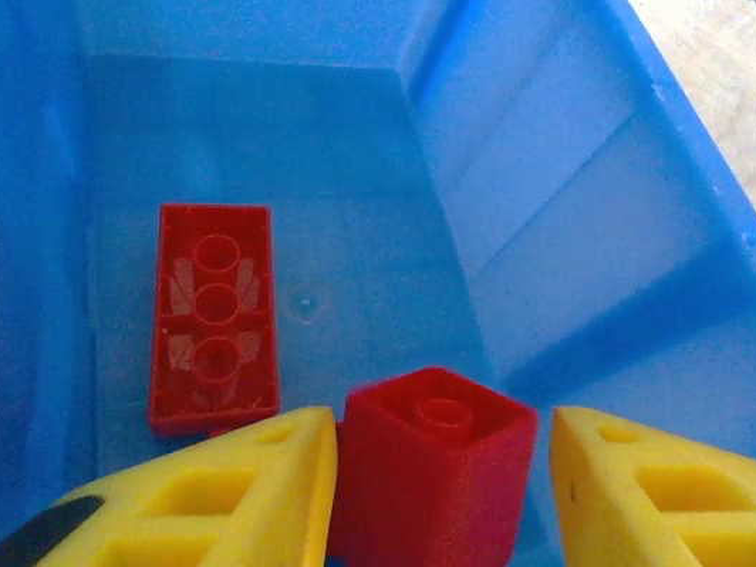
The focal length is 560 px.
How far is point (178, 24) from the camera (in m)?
0.208
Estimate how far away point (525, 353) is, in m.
0.185
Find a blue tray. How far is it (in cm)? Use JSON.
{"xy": [617, 212], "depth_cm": 14.5}
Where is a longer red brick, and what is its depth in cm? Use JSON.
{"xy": [213, 319], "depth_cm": 16.0}
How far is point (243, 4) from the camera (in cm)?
20.8
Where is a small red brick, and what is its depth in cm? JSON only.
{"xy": [435, 473], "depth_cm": 7.6}
